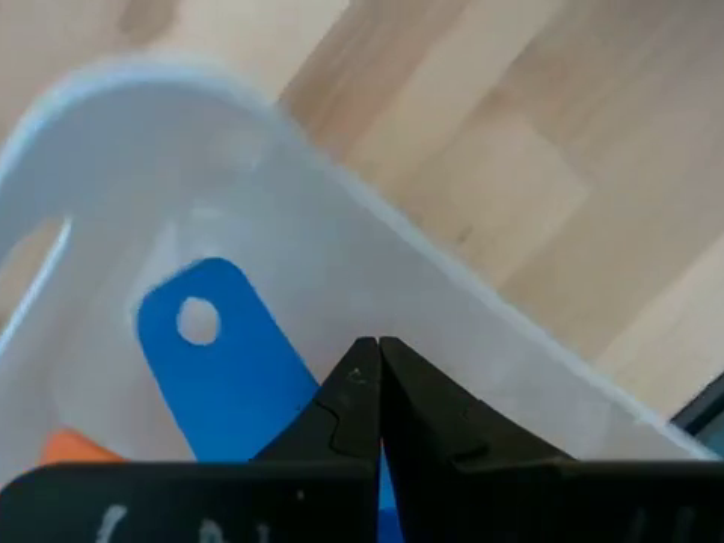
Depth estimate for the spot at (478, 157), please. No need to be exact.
Its depth is about 16 cm.

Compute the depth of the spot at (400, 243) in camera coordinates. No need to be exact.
I'd estimate 16 cm.

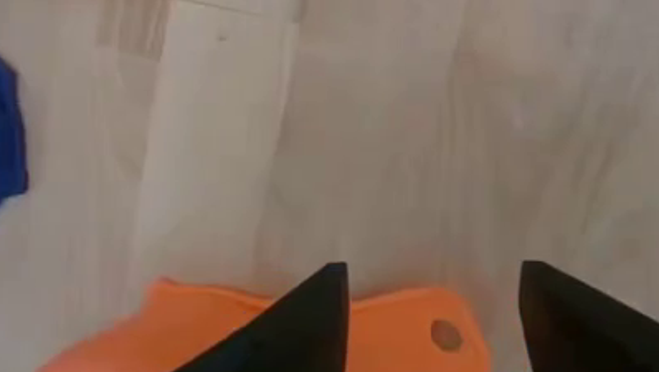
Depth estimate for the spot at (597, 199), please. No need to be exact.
Its depth is about 13 cm.

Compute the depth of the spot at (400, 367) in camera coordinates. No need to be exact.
I'd estimate 14 cm.

